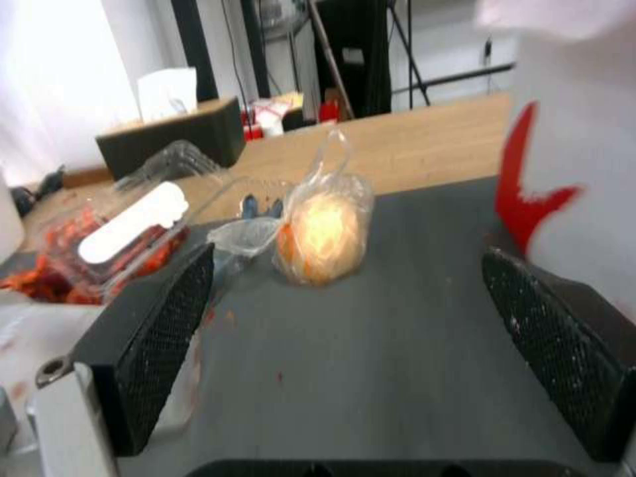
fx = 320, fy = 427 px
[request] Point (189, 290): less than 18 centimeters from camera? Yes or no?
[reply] Yes
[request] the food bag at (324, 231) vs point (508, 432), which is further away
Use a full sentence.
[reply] Of the food bag at (324, 231) and point (508, 432), the more remote from the camera is the food bag at (324, 231).
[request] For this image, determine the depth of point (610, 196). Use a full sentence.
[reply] From the lens, point (610, 196) is about 14.5 centimeters away.
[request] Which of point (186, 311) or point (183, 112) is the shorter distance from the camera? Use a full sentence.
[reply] Of point (183, 112) and point (186, 311), the one nearer the lens is point (186, 311).
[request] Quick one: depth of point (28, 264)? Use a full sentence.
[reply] The range from the camera to point (28, 264) is 44.2 centimeters.
